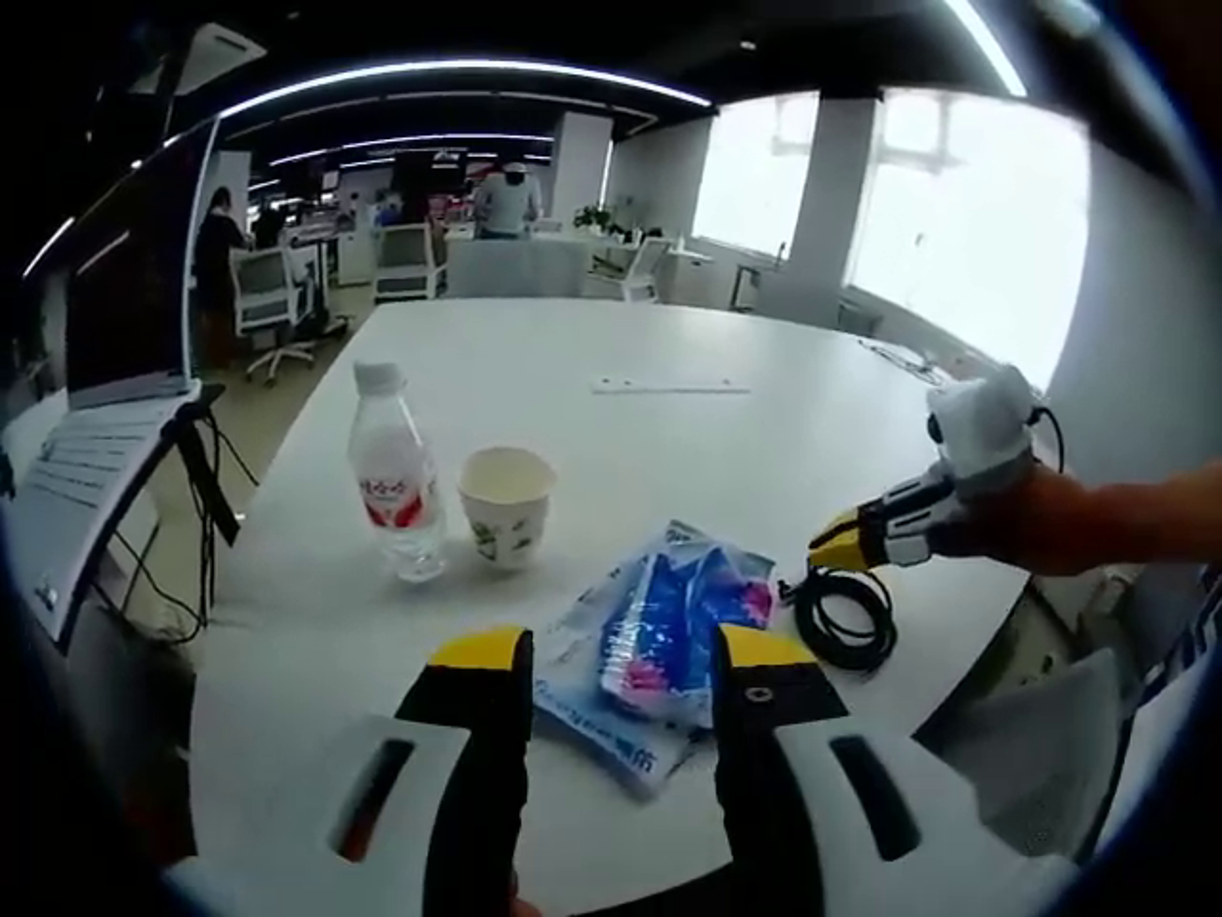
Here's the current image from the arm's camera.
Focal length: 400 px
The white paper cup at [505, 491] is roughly 6.0 cm across.
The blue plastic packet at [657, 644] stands 4.2 cm high.
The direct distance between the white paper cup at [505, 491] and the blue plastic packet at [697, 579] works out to 16.0 cm.
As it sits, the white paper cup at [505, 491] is 7.9 cm tall.
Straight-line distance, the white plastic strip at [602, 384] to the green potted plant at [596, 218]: 319.6 cm.
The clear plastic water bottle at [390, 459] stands 16.5 cm high.
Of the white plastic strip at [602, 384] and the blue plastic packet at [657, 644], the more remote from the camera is the white plastic strip.
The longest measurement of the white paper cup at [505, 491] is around 8.8 cm.
